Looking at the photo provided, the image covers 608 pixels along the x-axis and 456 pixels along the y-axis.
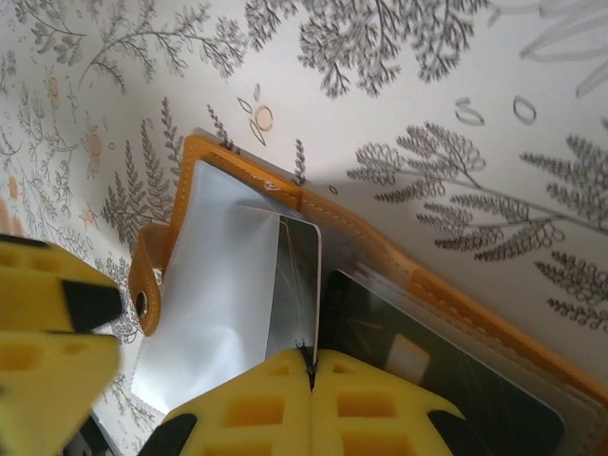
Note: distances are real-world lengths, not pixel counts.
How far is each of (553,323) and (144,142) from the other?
0.527 ft

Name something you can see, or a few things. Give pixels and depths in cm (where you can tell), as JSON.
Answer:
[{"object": "card holder", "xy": [366, 232], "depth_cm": 9.7}, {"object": "pale card", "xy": [295, 285], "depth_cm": 9.8}, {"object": "clear sleeve", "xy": [209, 285]}]

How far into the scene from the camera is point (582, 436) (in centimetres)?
7.1

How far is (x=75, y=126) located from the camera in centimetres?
20.6

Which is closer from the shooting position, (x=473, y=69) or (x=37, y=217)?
(x=473, y=69)

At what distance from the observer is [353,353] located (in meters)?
0.091

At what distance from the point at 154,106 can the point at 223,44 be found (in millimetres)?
49

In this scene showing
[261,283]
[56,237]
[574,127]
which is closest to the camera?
[574,127]

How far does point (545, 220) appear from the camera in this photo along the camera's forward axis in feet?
0.241

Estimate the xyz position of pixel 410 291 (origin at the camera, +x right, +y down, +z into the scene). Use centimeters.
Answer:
(2.4, 1.5, 8.7)

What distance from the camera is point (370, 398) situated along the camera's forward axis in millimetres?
71

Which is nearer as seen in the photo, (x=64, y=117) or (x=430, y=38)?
(x=430, y=38)

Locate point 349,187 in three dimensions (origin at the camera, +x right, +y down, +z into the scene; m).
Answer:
(0.011, -0.011, 0.101)

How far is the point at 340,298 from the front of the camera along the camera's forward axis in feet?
0.313

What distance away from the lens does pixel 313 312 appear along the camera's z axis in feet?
0.303

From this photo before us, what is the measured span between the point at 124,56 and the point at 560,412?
192 mm

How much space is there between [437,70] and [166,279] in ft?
0.381

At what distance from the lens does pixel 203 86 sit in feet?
0.433
